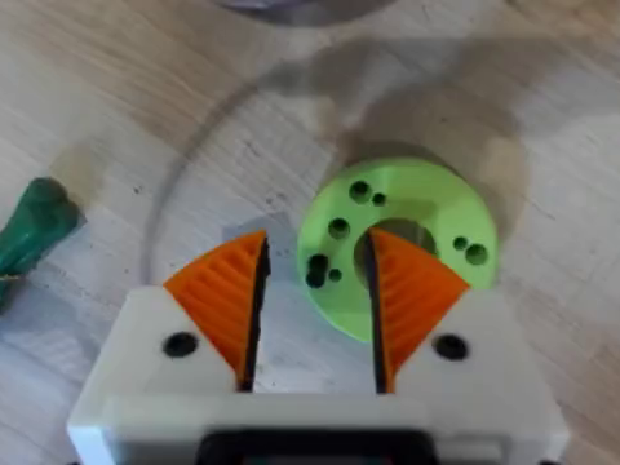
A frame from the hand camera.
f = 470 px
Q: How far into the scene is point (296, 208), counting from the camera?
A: roughly 22.9 cm
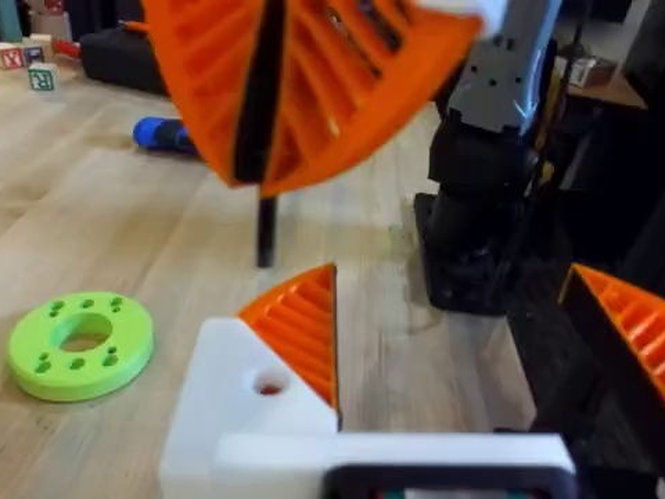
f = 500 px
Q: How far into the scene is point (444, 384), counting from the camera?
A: roughly 36.9 cm
